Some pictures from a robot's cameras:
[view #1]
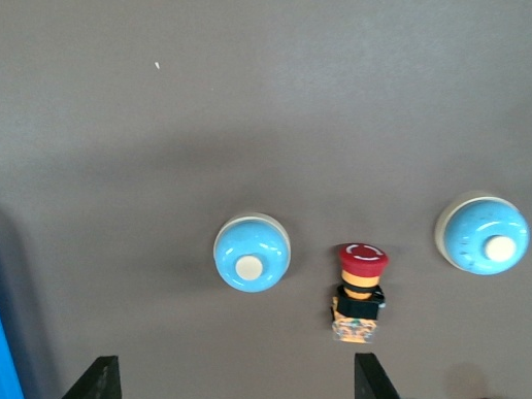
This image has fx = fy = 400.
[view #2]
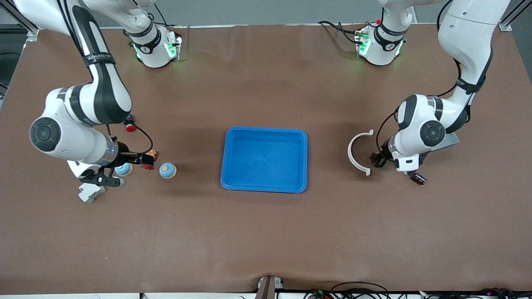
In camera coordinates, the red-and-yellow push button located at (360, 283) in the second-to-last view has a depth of 0.309 m.
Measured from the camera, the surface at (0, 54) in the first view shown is 0.314 m away.
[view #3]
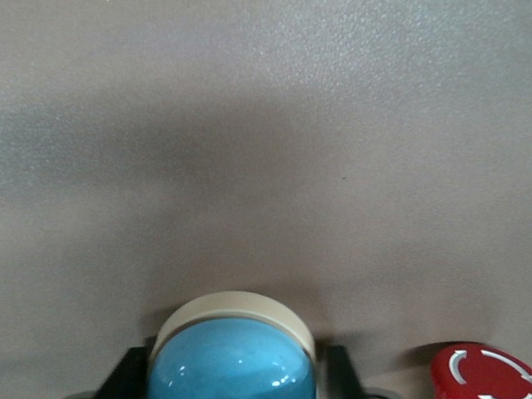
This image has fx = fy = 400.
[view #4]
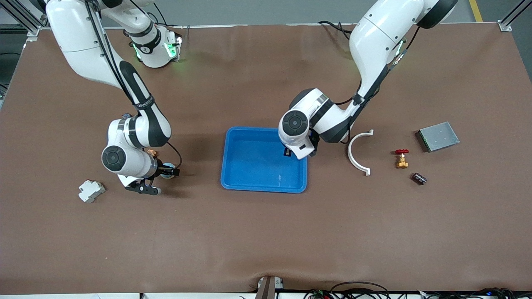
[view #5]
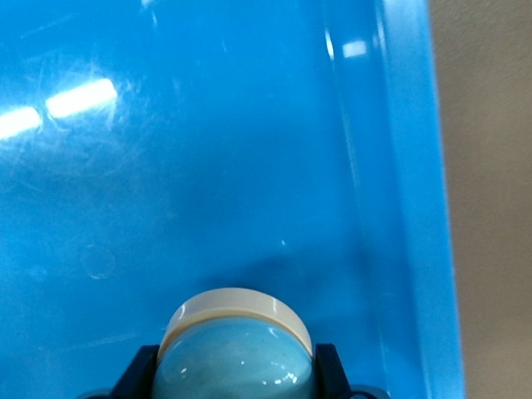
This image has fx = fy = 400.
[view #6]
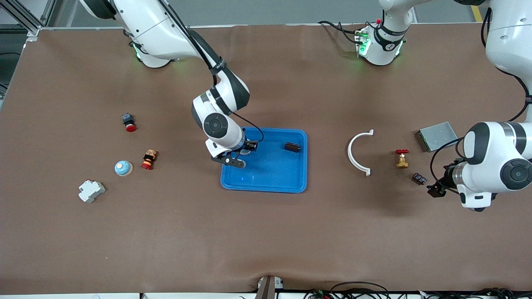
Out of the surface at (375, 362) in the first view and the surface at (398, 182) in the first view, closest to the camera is the surface at (375, 362) in the first view.
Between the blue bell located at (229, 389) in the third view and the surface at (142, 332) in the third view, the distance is 0.049 m.
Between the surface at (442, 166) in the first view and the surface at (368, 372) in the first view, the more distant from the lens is the surface at (442, 166) in the first view.
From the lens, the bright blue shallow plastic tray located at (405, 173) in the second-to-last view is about 0.126 m away.
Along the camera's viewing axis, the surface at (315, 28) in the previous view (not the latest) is 0.140 m out.
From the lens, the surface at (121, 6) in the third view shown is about 0.122 m away.
